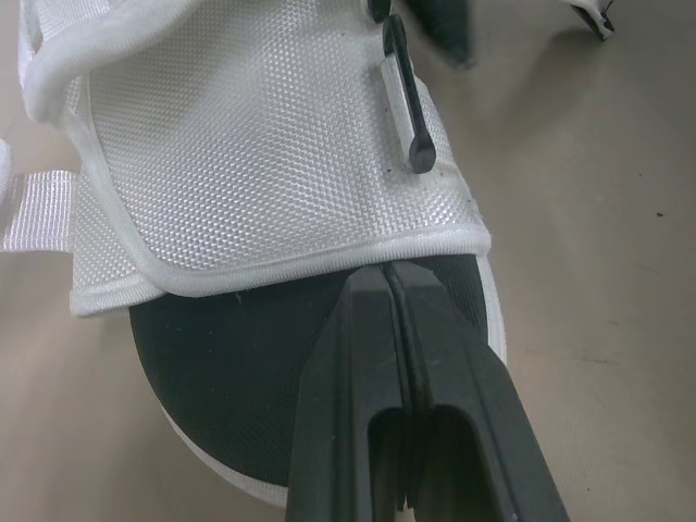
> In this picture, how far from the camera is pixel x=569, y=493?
roughly 0.08 meters
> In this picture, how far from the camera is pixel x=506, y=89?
roughly 0.15 meters
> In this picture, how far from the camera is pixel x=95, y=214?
roughly 0.13 meters
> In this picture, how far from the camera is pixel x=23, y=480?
roughly 0.14 meters
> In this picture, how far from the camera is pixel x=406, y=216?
roughly 0.09 meters
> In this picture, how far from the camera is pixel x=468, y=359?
roughly 0.06 meters
